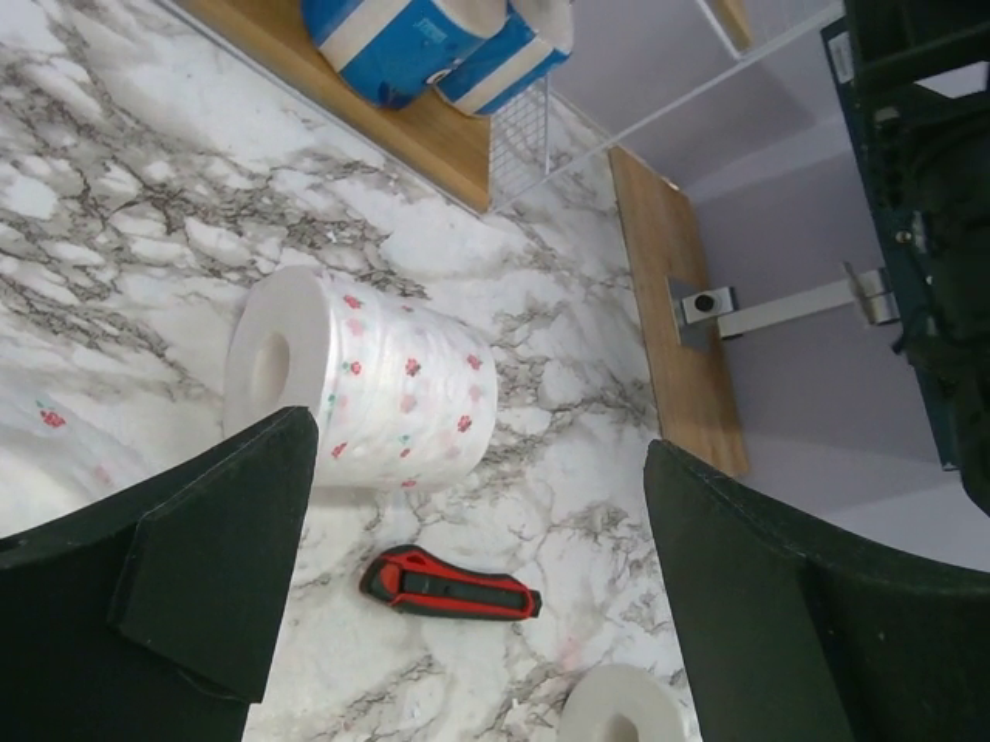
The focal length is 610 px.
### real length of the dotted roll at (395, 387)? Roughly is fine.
Around 153 mm long.

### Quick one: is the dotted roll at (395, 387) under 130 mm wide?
yes

